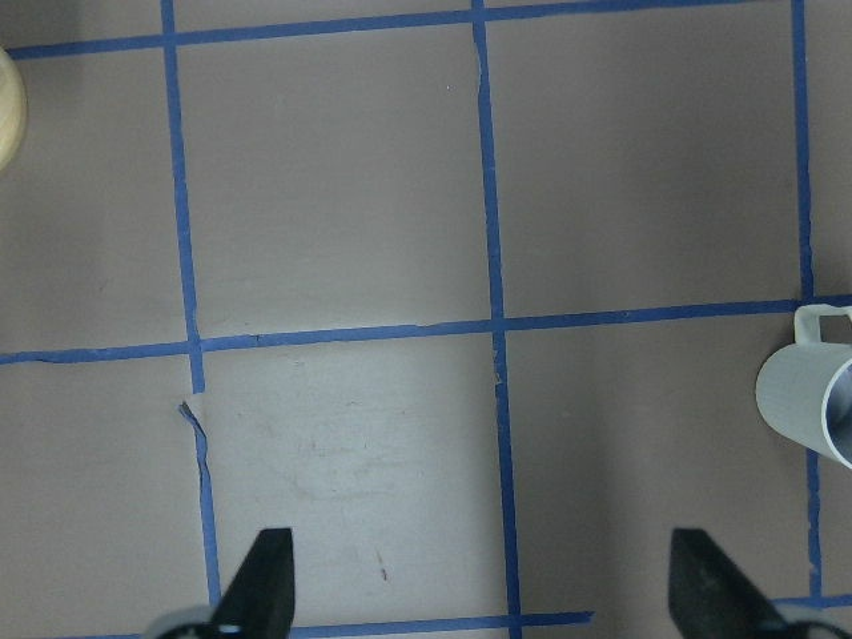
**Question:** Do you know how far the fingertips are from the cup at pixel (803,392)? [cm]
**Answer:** 34.6

